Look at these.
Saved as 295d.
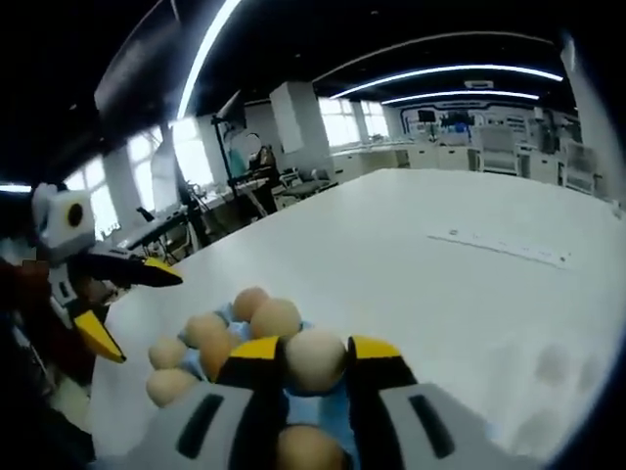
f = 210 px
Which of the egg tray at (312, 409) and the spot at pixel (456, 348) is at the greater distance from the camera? the spot at pixel (456, 348)
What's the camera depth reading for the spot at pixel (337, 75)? approximately 142.0 inches
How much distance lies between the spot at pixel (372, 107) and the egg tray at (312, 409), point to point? approximately 273.8 inches
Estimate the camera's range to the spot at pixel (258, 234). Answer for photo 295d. approximately 19.0 inches
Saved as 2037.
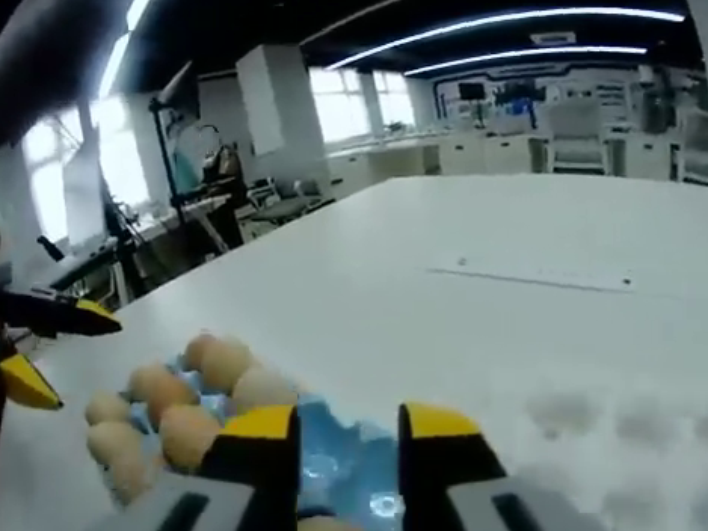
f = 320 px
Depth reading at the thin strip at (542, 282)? approximately 11.5 inches
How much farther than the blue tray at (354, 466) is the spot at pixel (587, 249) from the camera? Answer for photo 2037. approximately 7.3 inches
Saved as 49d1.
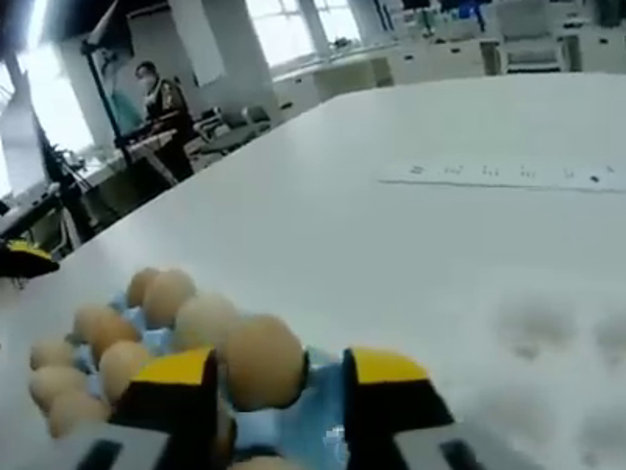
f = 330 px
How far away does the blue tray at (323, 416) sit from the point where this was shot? approximately 5.0 inches
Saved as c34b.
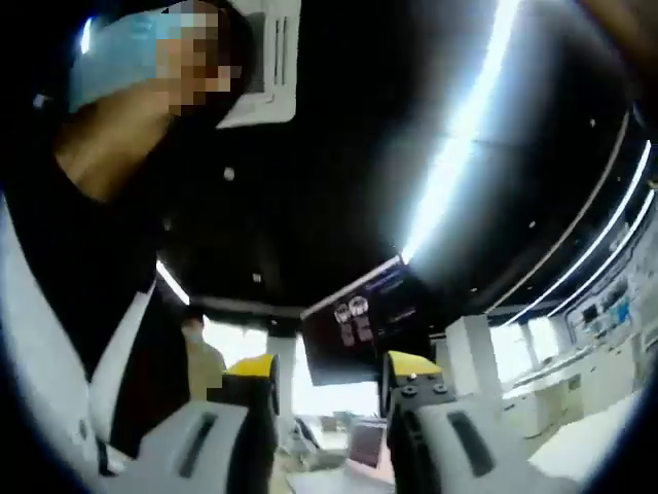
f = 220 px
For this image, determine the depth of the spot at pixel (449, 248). approximately 100.6 inches
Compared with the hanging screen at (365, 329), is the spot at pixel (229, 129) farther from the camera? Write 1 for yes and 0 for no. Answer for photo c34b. 1
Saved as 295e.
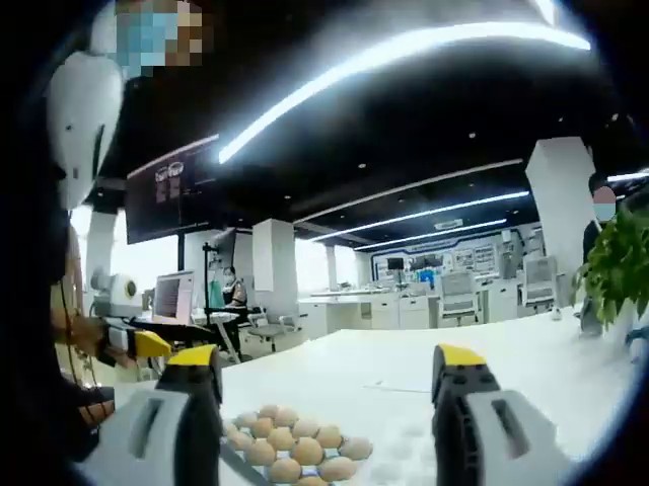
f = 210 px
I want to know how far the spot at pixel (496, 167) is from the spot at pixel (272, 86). approximately 154.9 inches
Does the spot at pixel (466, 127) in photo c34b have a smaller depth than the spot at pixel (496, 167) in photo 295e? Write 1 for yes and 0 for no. 1
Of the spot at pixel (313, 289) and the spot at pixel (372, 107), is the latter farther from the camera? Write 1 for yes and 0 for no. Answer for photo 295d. 1
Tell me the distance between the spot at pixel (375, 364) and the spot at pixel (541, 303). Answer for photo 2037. approximately 6.5 inches
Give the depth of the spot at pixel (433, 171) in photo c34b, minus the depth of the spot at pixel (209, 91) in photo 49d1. -89.5 inches
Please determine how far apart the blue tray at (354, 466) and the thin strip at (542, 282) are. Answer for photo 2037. approximately 10.4 inches
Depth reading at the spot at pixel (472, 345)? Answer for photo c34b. approximately 128.3 inches
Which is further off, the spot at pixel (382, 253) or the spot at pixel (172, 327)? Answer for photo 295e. the spot at pixel (382, 253)
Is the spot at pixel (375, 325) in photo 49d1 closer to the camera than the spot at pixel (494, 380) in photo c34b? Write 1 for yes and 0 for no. 1
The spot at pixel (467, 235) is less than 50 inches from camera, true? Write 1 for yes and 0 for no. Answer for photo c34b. 0
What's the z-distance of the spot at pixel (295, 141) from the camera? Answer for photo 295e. approximately 98.2 inches
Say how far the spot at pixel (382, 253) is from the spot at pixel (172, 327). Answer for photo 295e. approximately 242.8 inches
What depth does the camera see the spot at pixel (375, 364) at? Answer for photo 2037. approximately 9.7 inches
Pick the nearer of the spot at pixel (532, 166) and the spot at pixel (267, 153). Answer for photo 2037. the spot at pixel (532, 166)
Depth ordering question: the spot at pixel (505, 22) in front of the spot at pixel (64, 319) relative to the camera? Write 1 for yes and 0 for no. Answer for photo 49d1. 0
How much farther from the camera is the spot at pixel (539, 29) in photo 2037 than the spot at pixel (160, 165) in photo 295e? 126.5 inches
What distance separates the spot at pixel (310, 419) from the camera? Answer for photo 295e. approximately 11.0 inches
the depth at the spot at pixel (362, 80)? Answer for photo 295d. approximately 154.9 inches
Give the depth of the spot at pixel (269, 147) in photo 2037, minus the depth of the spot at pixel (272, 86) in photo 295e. 100.9 inches
